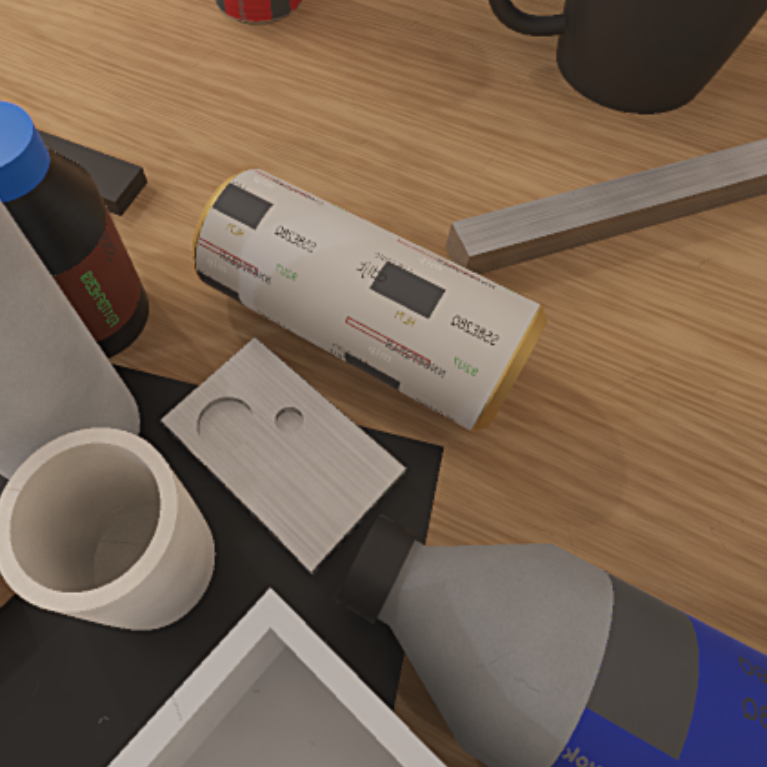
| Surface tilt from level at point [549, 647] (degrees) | 2 |
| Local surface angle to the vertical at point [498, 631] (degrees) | 59 |
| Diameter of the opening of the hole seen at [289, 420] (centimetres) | 1.1 |
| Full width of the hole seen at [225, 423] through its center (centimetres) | 2.2 |
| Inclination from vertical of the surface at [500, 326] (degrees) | 87 |
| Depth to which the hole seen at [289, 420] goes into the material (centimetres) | 0.5 |
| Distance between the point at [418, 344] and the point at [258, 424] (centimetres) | 7.1 |
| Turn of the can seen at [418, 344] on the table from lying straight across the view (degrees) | 30 |
